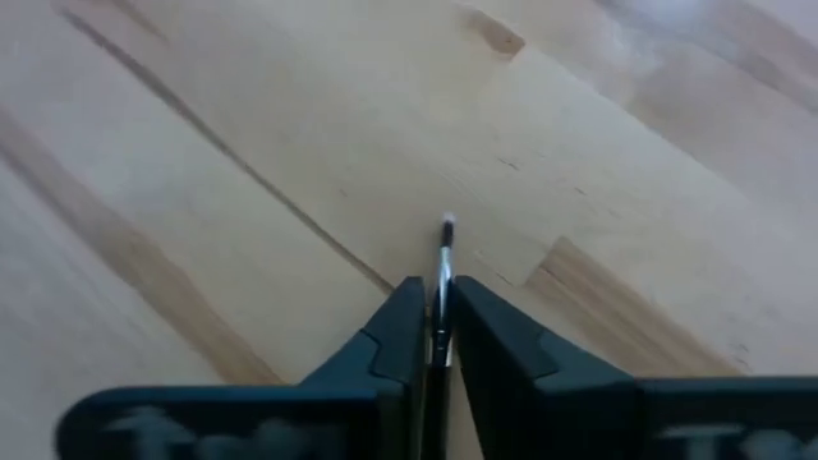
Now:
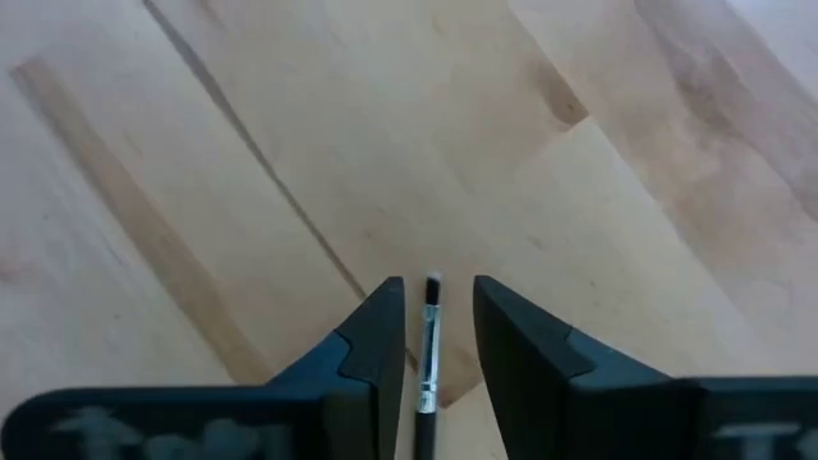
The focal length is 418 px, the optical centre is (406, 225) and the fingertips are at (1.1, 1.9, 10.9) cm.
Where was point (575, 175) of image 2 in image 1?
[531, 97]
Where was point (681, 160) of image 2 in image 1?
[626, 63]
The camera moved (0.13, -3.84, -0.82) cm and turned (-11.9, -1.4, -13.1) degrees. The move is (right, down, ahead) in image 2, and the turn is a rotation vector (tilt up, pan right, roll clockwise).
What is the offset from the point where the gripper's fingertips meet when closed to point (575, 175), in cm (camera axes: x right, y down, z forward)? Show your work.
In image 1: (531, 97)
Lens distortion: small
With the camera's turn undone = (531, 97) rotated by (11.9, 1.4, 13.1) degrees = (592, 31)
Disparity in y = 31 − 175 = -144 px
Pixels from centre = 31 − 225 = -194 px
Depth = (focal length × move down − pixels from centre × move ahead) / disparity = (418 × (-3.84) − (-194) × (-0.82)) / (-144) = (-1605.12 − 159.08) / (-144) = -1764.2 / (-144) = 12.3 cm
Right of the camera = (x − centre x) × depth / focal length = (575 − 406) × 12.3 / 418 = 5.0 cm
Down from the camera = (y − centre y) × depth / focal length = (175 − 225) × 12.3 / 418 = -1.5 cm
Offset = (right, down, depth) − fingertips = (5.0, -1.5, 12.3) − (1.1, 1.9, 10.9) = (3.9, -3.4, 1.4) cm
Is that point where the fingertips would close? no
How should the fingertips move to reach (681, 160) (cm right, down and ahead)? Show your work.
In image 1: (626, 63)
Lens distortion: small
With the camera's turn undone = (626, 63) rotated by (11.9, 1.4, 13.1) degrees = (707, 15)
Disparity in y = 15 − 160 = -145 px
Pixels from centre = 15 − 225 = -210 px
Depth = (focal length × move down − pixels from centre × move ahead) / disparity = (418 × (-3.84) − (-210) × (-0.82)) / (-145) = (-1605.12 − 172.2) / (-145) = -1777.32 / (-145) = 12.3 cm
Right of the camera = (x − centre x) × depth / focal length = (681 − 406) × 12.3 / 418 = 8.1 cm
Down from the camera = (y − centre y) × depth / focal length = (160 − 225) × 12.3 / 418 = -1.9 cm
Offset = (right, down, depth) − fingertips = (8.1, -1.9, 12.3) − (1.1, 1.9, 10.9) = (7.0, -3.8, 1.4) cm
Is that point where the fingertips would close? no
